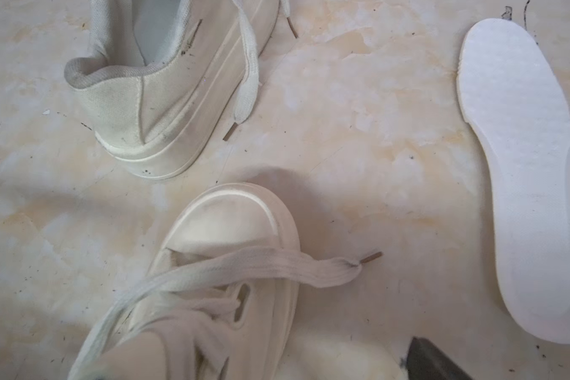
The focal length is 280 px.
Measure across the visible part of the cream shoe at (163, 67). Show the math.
Real span: about 13.5 cm
Opposite edges: (65, 67), (258, 67)
Span in pixels = 258 - 65 = 193 px
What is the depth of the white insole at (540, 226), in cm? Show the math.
Real span: about 24.7 cm
Opposite edges: (496, 19), (566, 343)
Span in pixels = sqrt((566 - 496)^2 + (343 - 19)^2) = 331 px
Depth = focal length * real span / span in pixels = 280 * 24.7 / 331 = 20.9 cm
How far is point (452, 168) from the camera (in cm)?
22.3
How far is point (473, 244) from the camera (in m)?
0.204
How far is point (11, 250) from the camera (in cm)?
23.4
